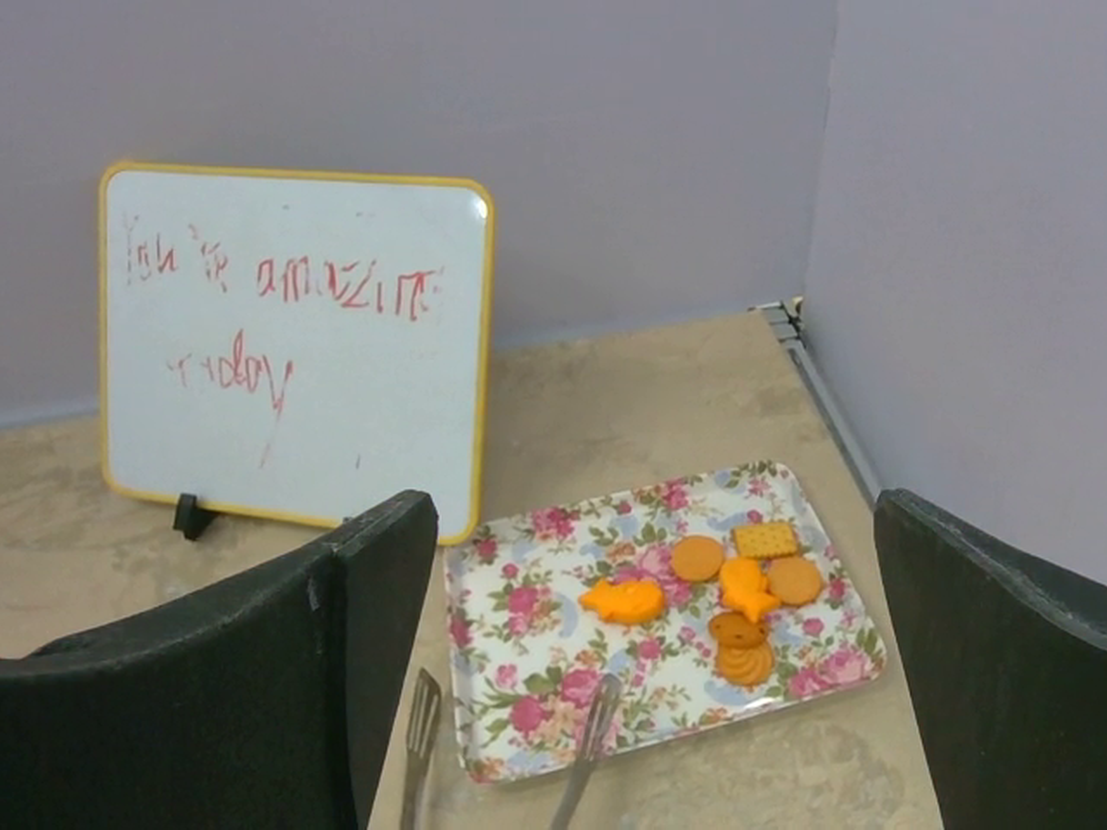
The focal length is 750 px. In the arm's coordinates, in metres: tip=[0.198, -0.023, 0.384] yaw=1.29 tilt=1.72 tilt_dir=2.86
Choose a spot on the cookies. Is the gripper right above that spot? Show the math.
Cookies: at (794, 581)
Where the gripper would land: below the image
Error right in the image ≈ 0.091 m
Error up in the image ≈ 0.239 m
Image right, in the arm's axes = (cos(yaw), sin(yaw)) = (cos(1.29), sin(1.29)) = (0.277, 0.961)
Image up, in the arm's axes = (-sin(yaw), cos(yaw)) = (-0.961, 0.277)
Move = error right × image right + error up × image up = 0.091 × (0.277, 0.961) + 0.239 × (-0.961, 0.277) = (-0.204, 0.154) m
New position = tip + move = (0.198, -0.023) + (-0.204, 0.154) = (-0.006, 0.131) m
Distance to move = √((-0.204)² + 0.154²) = 0.256 m
Lined up (within 0.02 m)? 0.256 ≥ 0.02, so no
